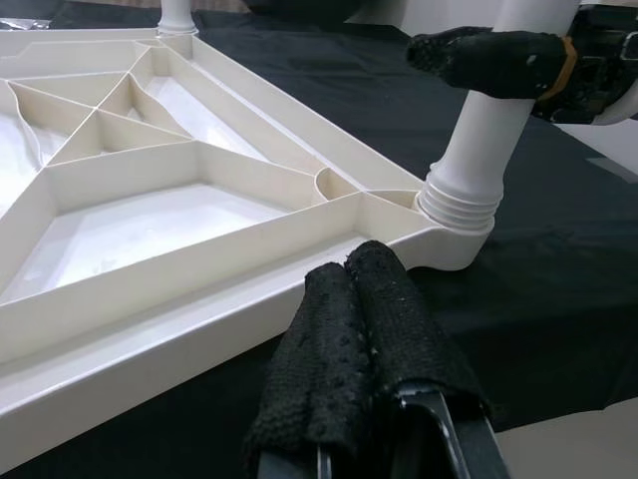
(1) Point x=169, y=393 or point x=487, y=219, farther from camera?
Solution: Comparing point x=487, y=219 and point x=169, y=393, the more distant object is point x=487, y=219.
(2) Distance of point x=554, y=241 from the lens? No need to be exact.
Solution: Point x=554, y=241 sits 32 centimeters from the camera.
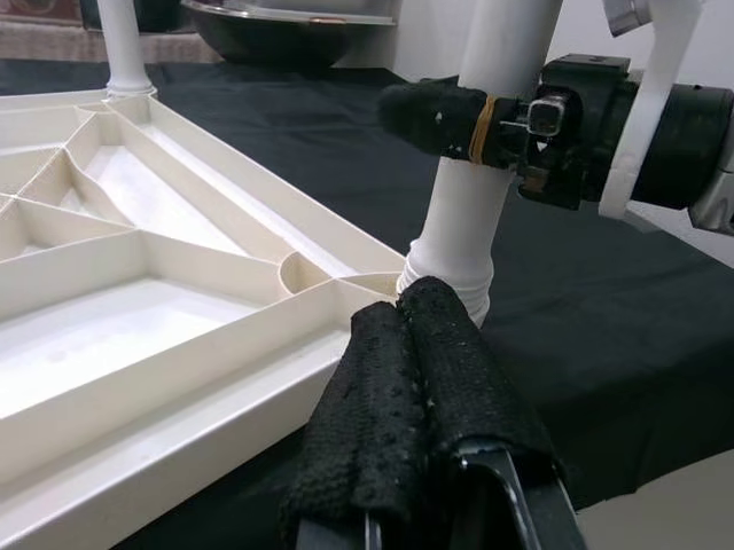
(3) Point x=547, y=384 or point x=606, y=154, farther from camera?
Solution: Comparing point x=606, y=154 and point x=547, y=384, the more distant object is point x=547, y=384.
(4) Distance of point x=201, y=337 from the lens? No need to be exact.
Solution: Point x=201, y=337 sits 20 centimeters from the camera.
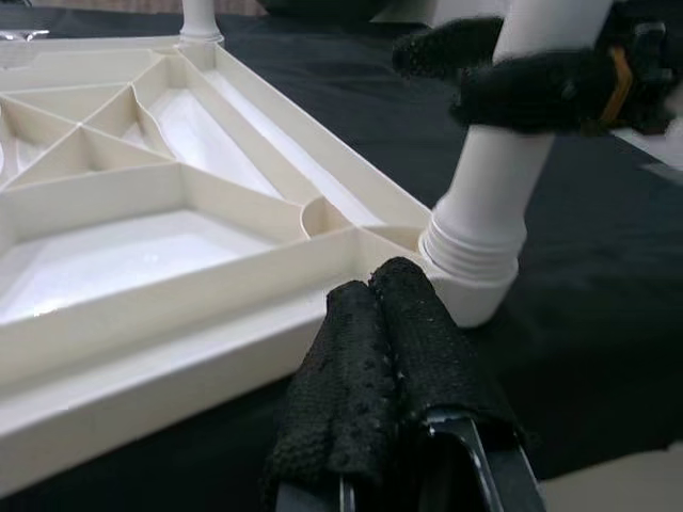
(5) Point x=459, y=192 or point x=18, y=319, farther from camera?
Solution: Comparing point x=18, y=319 and point x=459, y=192, the more distant object is point x=459, y=192.
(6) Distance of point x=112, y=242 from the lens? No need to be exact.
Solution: Point x=112, y=242 sits 25 centimeters from the camera.
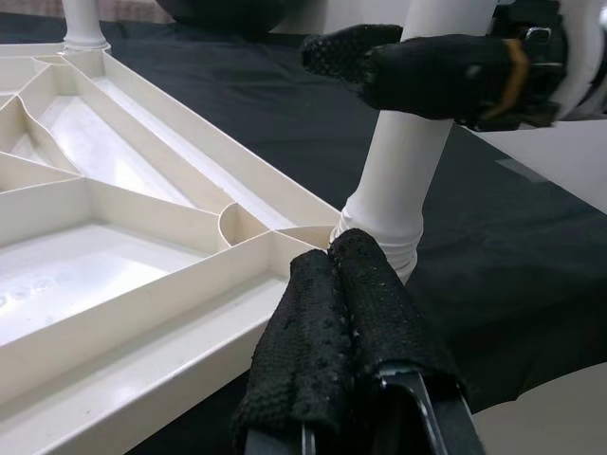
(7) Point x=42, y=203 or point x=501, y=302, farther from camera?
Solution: Comparing point x=501, y=302 and point x=42, y=203, the more distant object is point x=501, y=302.
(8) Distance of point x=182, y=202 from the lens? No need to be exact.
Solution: Point x=182, y=202 sits 31 centimeters from the camera.
